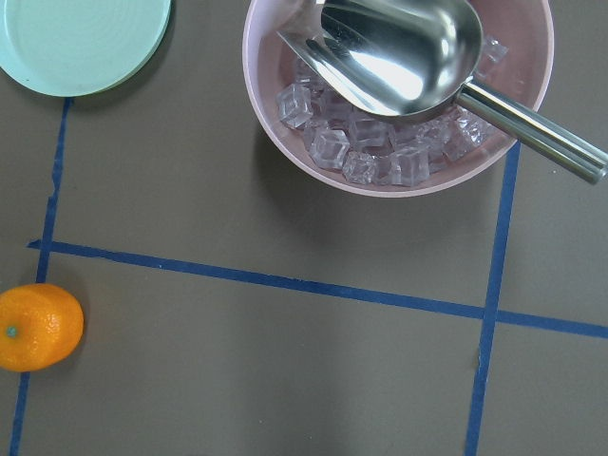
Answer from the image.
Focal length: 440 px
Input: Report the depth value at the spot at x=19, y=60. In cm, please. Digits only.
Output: 41.4
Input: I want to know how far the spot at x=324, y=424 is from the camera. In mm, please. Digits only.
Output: 380
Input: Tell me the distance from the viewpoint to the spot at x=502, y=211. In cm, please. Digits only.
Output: 37.1
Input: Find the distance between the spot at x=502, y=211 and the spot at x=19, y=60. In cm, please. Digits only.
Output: 46.2
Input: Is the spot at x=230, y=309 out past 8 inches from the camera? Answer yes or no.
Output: yes
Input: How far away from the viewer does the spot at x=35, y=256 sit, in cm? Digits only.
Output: 41.2
